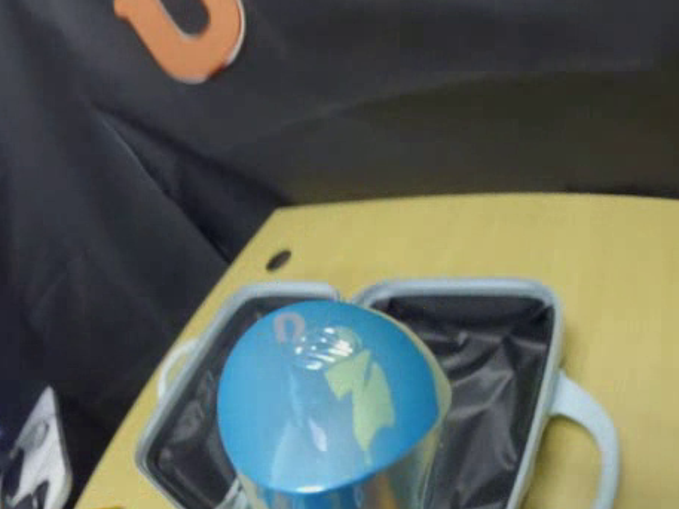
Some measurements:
line length the glossy blue bottle near (333, 439) to the spot at (2, 244) ... 96.6 centimeters
line length the spot at (278, 218) to the spot at (107, 284) ... 36.0 centimeters
the spot at (278, 218) depth from viewpoint ... 78.3 centimeters
spatial distance the spot at (11, 278) to the spot at (58, 275) ... 12.9 centimeters
farther item, the spot at (58, 275) vs the glossy blue bottle near (333, 439) ... the spot at (58, 275)
